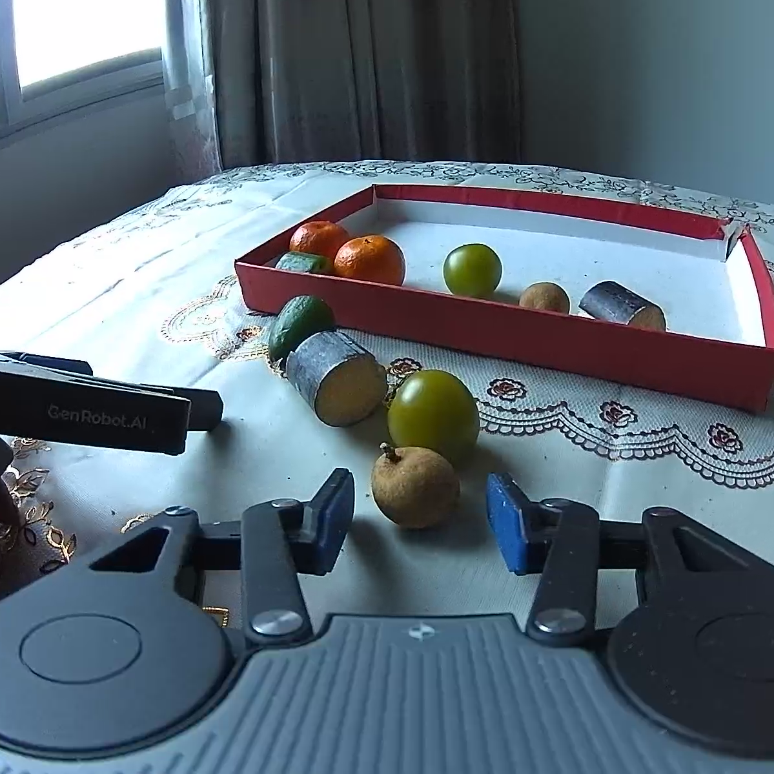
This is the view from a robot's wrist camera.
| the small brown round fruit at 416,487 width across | 3.0cm. |
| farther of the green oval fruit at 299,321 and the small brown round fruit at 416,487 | The green oval fruit. |
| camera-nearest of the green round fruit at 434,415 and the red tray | The green round fruit. |
